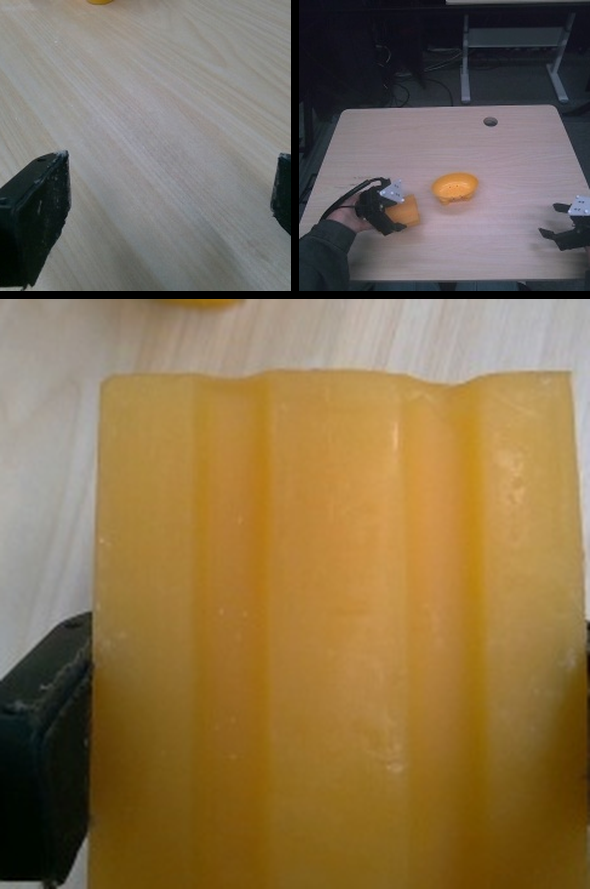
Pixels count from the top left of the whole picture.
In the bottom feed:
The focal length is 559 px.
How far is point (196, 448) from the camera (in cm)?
7.8
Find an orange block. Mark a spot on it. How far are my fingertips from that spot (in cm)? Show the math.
Where the fingertips would meet: at (322, 643), depth ~ 11.4 cm
Orange block: at (334, 646), depth ~ 7.3 cm
Ahead = object depth - fingertip depth = 7.3 - 11.4 = -4.1 cm
Right of the fingertips ~ -0.2 cm
Down from the fingertips ~ -0.2 cm
Total distance = sqrt(ahead**2 + right**2 + down**2) = sqrt((-4.1)**2 + (-0.2)**2 + (-0.2)**2) = 4.1 cm
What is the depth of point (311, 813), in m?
0.072
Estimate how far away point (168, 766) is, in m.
0.075
